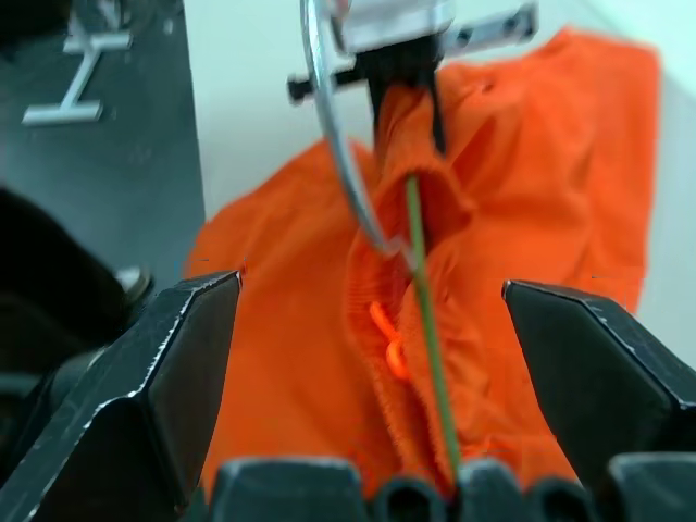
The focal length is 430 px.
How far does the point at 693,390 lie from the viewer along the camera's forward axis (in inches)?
2.26

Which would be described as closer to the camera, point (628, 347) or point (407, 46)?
point (628, 347)

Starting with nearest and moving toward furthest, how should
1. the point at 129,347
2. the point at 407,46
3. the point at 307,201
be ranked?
the point at 129,347
the point at 407,46
the point at 307,201

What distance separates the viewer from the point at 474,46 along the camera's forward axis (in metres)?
0.22

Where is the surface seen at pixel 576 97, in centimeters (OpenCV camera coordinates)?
(17.2, -11.9, 31.3)

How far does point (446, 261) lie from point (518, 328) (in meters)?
0.14

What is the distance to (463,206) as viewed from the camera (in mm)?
232

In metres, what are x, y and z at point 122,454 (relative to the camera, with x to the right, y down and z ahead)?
(-0.030, 0.027, 0.057)

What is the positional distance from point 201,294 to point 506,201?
0.765ft

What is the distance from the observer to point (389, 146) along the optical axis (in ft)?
0.71

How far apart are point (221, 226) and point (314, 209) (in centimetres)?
6.7

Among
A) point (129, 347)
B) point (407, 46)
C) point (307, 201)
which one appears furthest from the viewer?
point (307, 201)

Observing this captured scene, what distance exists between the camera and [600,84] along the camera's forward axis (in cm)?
32.5

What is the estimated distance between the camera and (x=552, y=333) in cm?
8.2

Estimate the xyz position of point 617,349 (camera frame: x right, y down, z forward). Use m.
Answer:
(0.042, 0.014, 0.065)

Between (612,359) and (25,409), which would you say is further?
(25,409)

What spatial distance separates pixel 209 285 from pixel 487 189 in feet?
0.74

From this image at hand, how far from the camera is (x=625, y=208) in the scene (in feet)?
0.90

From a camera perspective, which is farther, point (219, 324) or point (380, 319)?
point (380, 319)

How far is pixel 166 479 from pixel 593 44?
0.42m

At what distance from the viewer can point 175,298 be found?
0.07 meters

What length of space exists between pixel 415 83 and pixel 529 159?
4.11 inches

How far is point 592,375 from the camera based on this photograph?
0.07m
